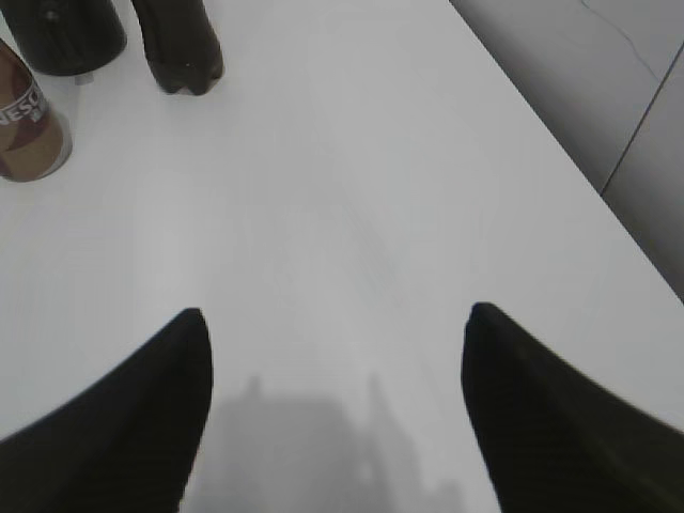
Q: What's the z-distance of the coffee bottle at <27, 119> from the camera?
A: 326 mm
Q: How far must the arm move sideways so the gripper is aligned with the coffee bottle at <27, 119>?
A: 188 mm to the left
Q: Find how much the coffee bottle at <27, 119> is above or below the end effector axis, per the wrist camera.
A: 5 mm up
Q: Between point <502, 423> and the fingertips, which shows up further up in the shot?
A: the fingertips
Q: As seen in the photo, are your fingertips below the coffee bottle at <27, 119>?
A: yes
